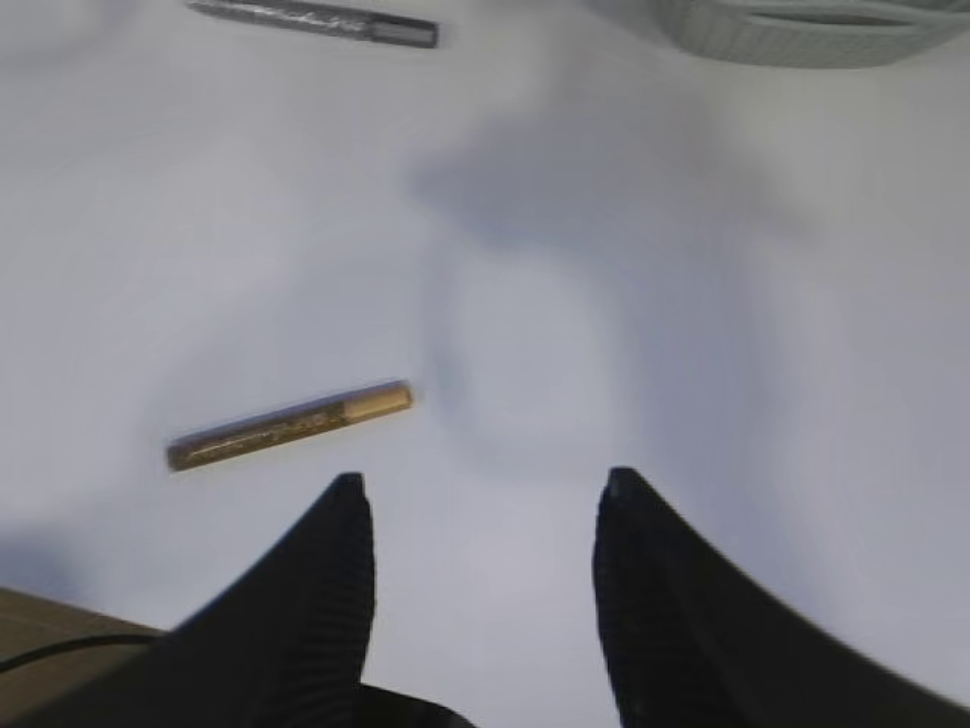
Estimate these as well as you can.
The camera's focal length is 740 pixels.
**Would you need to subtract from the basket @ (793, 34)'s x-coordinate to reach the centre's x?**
yes

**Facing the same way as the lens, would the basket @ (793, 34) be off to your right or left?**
right

